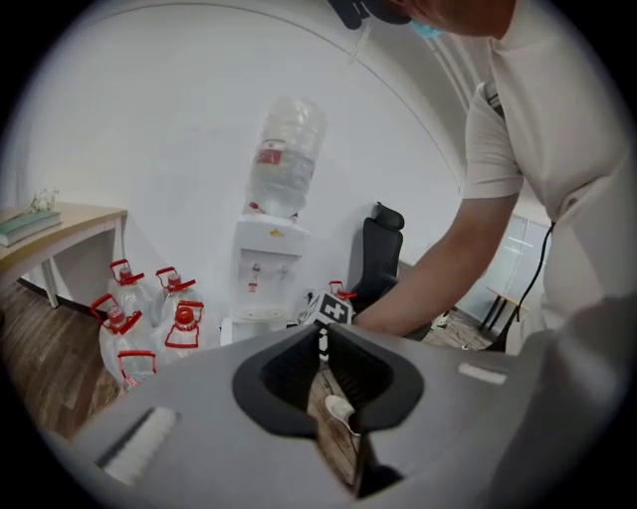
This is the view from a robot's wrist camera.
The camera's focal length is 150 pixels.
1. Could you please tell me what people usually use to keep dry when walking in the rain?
An umbrella
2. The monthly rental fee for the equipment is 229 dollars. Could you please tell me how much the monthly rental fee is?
229 dollars
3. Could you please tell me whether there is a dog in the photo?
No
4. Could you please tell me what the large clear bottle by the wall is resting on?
A white water dispenser
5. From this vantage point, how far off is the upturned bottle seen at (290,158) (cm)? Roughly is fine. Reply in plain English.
The depth at the upturned bottle seen at (290,158) is 50 centimetres.
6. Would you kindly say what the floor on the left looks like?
Brown wood planks
